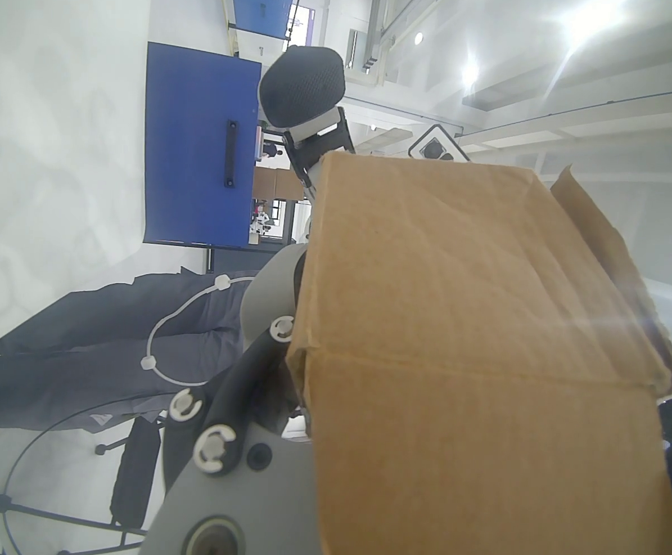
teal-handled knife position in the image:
no teal-handled knife visible
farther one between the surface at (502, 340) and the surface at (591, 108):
the surface at (591, 108)
